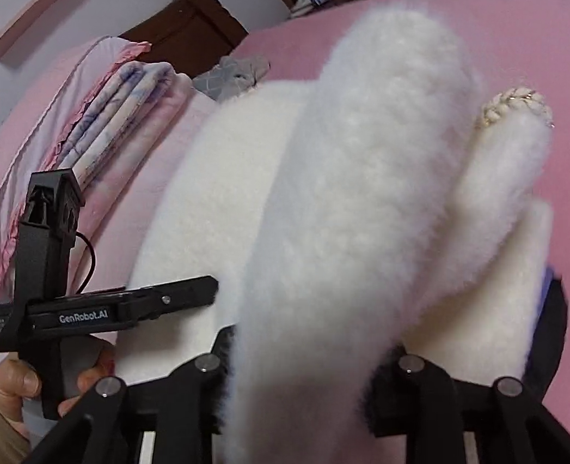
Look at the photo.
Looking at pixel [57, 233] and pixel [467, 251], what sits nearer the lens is pixel [467, 251].
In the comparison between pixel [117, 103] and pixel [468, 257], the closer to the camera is pixel [468, 257].
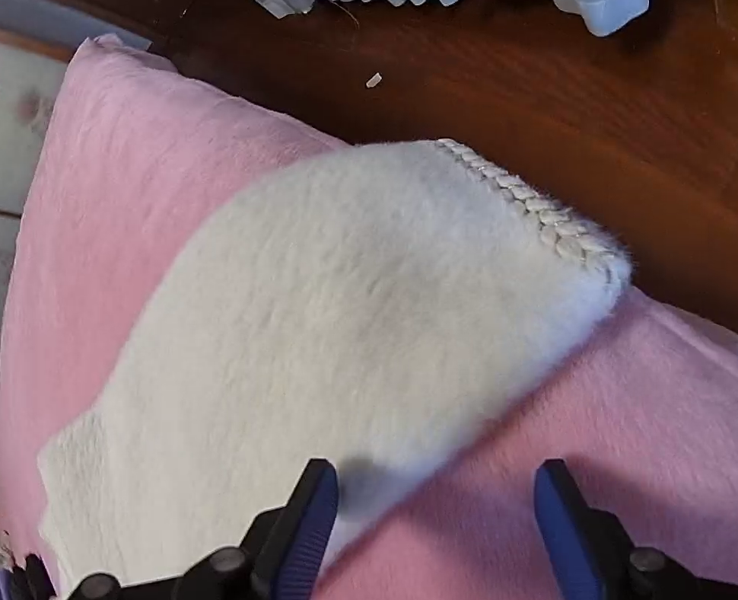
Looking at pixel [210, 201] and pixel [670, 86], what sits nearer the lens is pixel [210, 201].
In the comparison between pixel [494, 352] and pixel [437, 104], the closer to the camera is pixel [494, 352].
